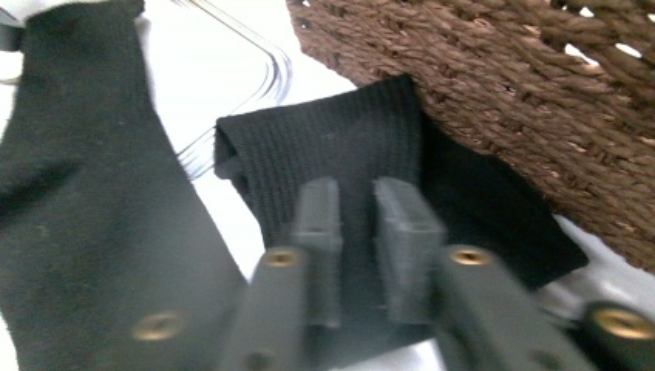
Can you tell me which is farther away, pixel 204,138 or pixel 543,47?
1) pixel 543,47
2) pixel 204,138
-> 2) pixel 204,138
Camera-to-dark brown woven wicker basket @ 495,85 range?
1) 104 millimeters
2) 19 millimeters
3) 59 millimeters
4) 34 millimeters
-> 1) 104 millimeters
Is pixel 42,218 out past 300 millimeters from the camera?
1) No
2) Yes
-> 1) No
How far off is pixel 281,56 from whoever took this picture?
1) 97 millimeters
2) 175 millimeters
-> 2) 175 millimeters
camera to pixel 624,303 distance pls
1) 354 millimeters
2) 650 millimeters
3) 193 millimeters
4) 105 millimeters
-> 4) 105 millimeters
